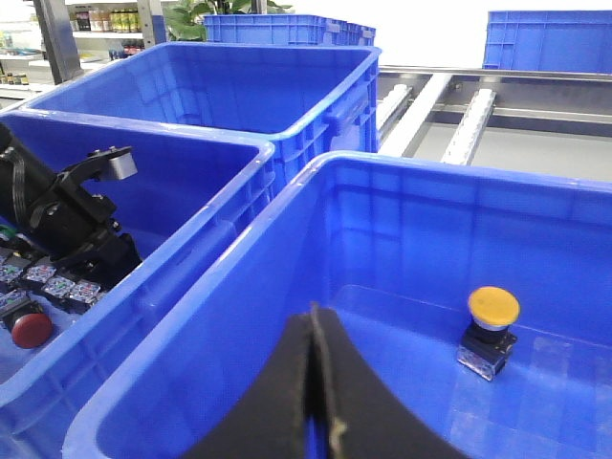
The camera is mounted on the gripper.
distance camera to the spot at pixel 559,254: 35.7 centimetres
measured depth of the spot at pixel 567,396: 35.7 centimetres
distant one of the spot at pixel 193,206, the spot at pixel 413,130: The spot at pixel 413,130
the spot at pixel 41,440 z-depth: 26.1 centimetres
